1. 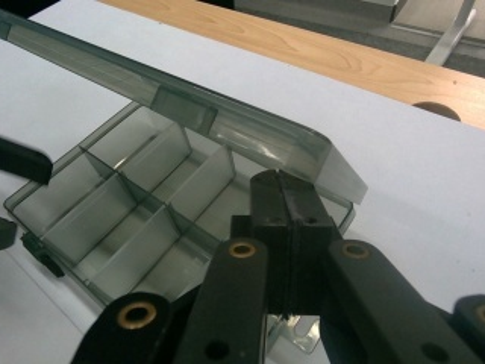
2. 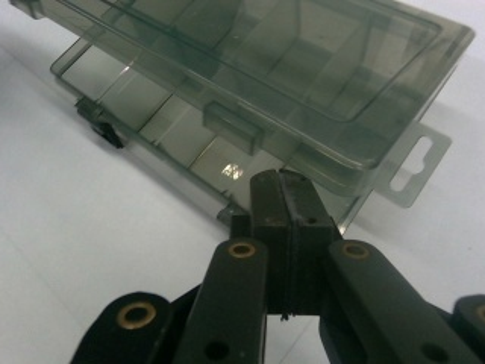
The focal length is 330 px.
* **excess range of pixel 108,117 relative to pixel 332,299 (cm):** 12.7
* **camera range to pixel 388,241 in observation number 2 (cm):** 17.5
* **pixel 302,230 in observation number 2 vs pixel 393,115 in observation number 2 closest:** pixel 302,230 in observation number 2
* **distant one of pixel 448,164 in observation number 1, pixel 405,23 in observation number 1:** pixel 405,23 in observation number 1
